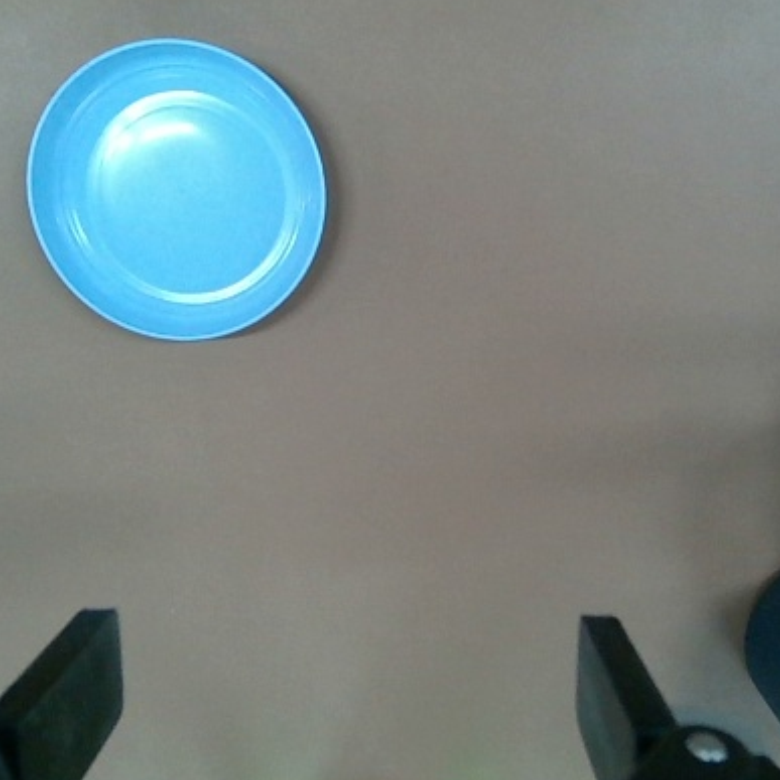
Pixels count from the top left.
The blue plate is approximately 20.3 cm in width.
